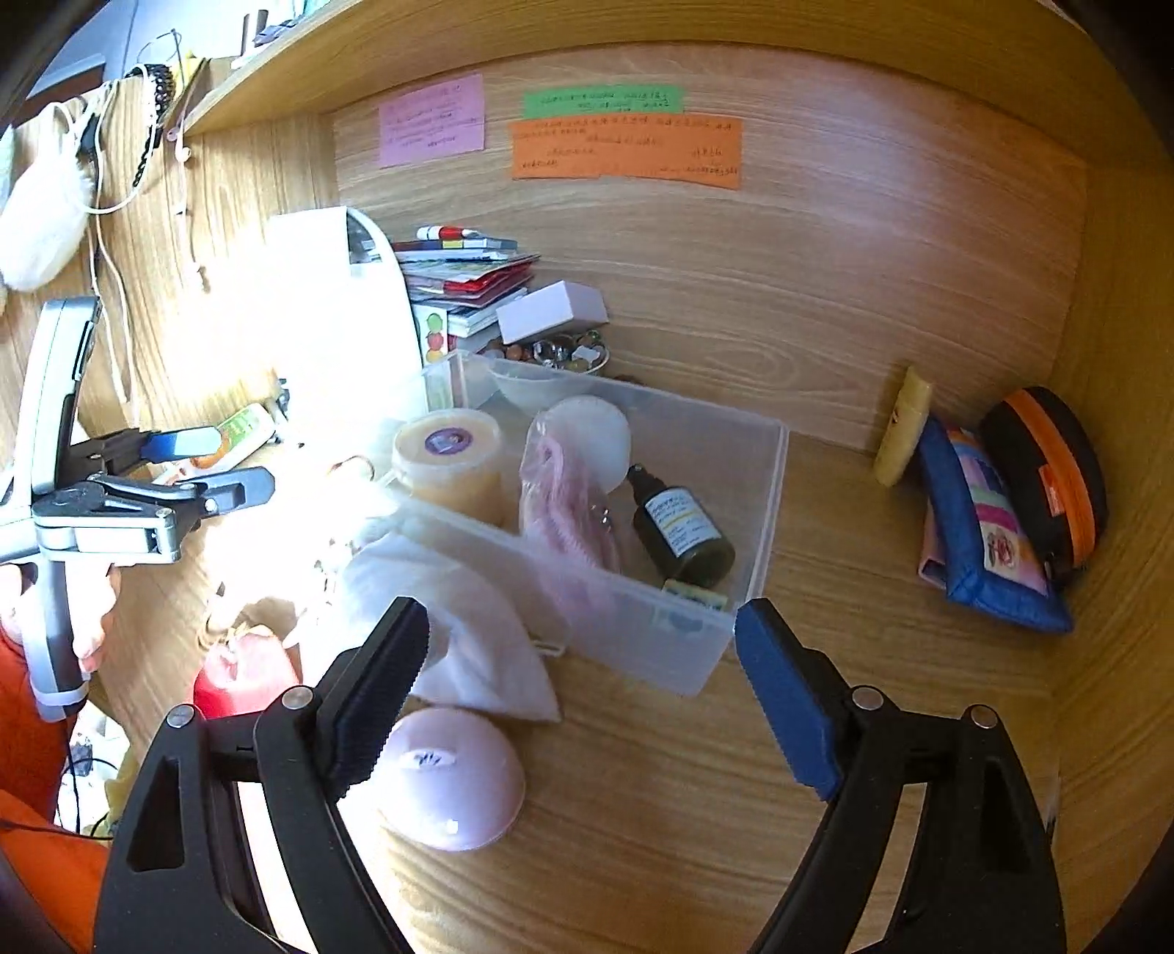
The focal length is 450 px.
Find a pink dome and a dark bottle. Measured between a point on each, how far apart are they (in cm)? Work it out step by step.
Pink dome: pixel (448, 778), depth ≈ 13.2 cm
Dark bottle: pixel (683, 525), depth ≈ 24.2 cm
Difference in the image plane ≈ 13.3 cm
Depth difference = 24.2 - 13.2 = 11.0 cm
Total distance = √(difference in the image plane² + depth difference²) = √(13.3² + 11.0²) = 17.3 cm
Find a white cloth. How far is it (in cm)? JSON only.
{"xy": [470, 632], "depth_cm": 16.6}
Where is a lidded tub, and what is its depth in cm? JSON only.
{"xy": [448, 463], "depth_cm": 24.3}
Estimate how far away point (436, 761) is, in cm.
13.7
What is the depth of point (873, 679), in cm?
19.6
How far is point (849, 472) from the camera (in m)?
0.343
